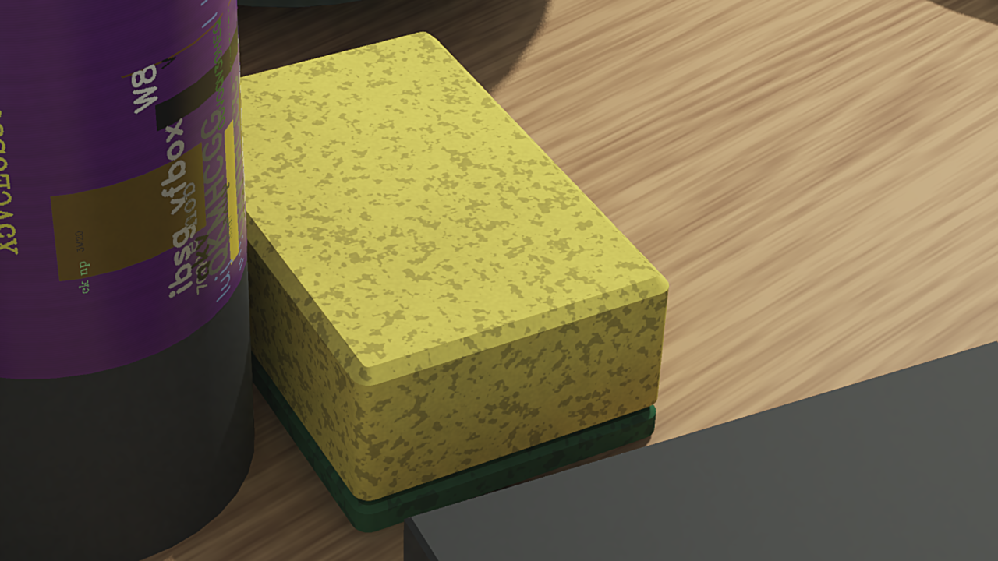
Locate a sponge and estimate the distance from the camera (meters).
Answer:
(433,286), 0.363 meters

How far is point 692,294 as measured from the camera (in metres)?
0.418

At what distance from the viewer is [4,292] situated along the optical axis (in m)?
0.322

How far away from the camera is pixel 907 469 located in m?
0.345

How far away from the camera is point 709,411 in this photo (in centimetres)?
39.3

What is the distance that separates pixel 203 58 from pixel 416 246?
0.065 meters

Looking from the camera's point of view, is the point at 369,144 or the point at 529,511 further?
the point at 369,144

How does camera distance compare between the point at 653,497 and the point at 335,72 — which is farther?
the point at 335,72

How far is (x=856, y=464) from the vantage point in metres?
0.345

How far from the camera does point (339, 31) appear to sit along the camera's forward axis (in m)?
0.486

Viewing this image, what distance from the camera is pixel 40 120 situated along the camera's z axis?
1.002 ft

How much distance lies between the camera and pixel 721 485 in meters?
0.341

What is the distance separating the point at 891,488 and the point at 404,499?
7.7 cm

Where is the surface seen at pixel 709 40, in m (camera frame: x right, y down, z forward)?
(0.045, -0.051, 0.488)

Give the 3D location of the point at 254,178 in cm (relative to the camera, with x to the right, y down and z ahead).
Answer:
(-4.1, -1.7, 38.4)

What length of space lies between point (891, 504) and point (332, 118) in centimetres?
12.3

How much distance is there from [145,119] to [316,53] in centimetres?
16.8
